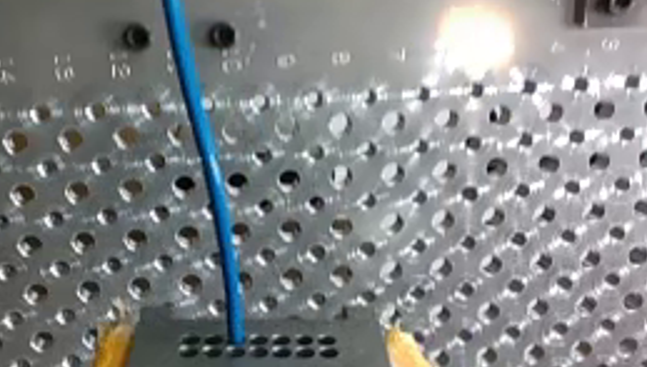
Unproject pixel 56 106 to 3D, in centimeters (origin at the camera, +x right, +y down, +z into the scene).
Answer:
(-9.7, -2.8, 26.8)

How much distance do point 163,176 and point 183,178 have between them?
10mm

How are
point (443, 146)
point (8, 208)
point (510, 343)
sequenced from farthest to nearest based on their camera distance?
point (510, 343) > point (443, 146) > point (8, 208)

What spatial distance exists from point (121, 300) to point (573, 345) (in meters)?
0.188

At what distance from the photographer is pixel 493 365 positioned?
319 mm

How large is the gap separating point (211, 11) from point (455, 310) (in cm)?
15.2

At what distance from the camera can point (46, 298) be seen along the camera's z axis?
11.09 inches

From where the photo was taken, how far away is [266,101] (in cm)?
28.2

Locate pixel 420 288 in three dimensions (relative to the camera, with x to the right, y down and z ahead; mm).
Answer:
(39, 43, 307)

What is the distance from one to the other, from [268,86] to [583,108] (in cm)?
12.0

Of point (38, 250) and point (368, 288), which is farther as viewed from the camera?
point (368, 288)

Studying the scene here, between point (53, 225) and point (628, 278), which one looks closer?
point (53, 225)

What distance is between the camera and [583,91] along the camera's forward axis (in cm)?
29.9

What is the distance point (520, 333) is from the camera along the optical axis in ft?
1.043

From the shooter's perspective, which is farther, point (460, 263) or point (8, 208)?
point (460, 263)

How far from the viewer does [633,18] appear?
11.46 inches

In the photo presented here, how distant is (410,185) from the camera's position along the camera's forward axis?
29.6 centimetres

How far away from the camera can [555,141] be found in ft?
0.990

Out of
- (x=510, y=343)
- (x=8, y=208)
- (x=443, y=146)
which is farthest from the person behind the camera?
(x=510, y=343)

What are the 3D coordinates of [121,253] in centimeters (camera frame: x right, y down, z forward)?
(-7.8, 2.7, 28.3)

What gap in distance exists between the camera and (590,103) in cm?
30.1

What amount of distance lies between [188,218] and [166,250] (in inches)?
0.62

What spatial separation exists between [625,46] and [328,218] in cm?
12.6
